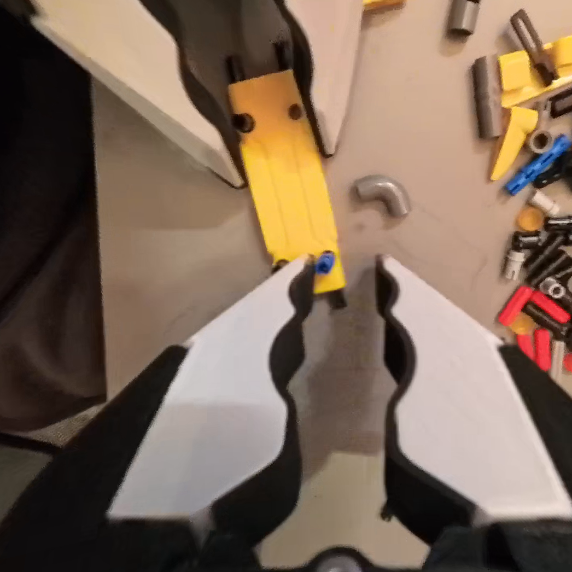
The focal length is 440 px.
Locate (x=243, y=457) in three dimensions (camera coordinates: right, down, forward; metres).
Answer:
(-0.006, 0.028, 0.072)

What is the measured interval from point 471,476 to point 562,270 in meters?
0.111

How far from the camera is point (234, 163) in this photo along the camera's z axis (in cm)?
13.8

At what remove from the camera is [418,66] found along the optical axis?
5.54 inches

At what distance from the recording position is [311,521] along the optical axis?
195 mm

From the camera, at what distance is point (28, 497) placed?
0.071m

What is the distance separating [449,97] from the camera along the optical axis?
0.462 ft

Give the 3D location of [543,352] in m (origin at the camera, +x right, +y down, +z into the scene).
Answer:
(0.097, 0.025, 0.151)

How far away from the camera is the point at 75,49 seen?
0.105 metres

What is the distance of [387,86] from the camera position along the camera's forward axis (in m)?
0.144

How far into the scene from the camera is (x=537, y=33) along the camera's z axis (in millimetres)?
131

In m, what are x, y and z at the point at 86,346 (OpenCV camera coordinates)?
(-0.116, 0.038, 0.286)

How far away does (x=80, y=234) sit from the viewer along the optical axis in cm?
26.4
